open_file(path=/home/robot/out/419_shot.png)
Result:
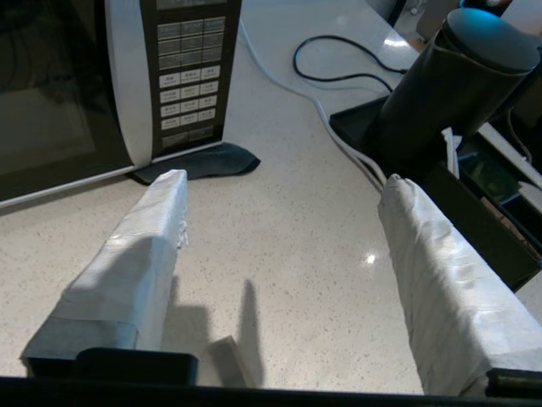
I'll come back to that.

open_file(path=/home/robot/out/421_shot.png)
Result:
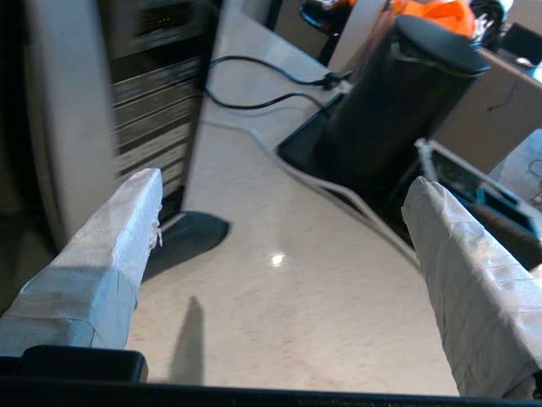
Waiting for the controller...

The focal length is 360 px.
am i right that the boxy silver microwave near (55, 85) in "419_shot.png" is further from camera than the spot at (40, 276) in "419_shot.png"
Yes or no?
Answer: no
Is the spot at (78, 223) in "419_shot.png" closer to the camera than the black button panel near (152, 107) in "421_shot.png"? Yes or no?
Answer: no
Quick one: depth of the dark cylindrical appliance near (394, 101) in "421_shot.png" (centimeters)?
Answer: approx. 42 centimeters
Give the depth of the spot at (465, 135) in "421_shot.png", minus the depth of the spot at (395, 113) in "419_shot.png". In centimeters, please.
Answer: 118 centimeters
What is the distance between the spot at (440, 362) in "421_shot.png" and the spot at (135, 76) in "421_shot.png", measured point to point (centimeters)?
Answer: approx. 39 centimeters
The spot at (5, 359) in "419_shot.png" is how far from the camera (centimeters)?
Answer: approx. 34 centimeters
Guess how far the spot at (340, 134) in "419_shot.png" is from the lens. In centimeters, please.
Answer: approx. 56 centimeters
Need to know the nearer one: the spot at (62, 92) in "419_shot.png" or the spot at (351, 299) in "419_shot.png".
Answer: the spot at (62, 92) in "419_shot.png"
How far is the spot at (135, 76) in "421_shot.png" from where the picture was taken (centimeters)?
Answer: approx. 18 centimeters
